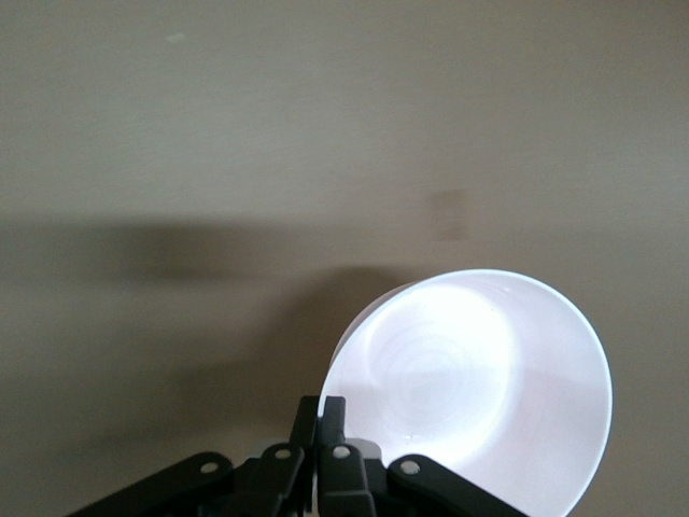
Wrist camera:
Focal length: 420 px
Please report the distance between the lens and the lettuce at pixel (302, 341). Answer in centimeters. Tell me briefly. I don't see the lettuce anywhere in the frame.
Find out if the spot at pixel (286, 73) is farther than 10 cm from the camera yes
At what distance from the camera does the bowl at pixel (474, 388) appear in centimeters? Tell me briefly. Looks like 20.1 cm.
